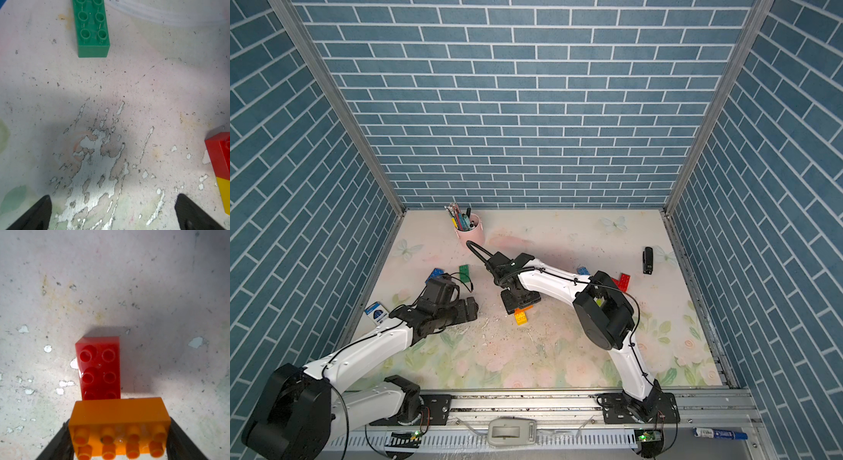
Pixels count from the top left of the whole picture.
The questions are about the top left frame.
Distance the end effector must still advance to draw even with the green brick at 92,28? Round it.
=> The green brick at 92,28 is 0.09 metres ahead.
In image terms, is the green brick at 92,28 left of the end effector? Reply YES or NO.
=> YES
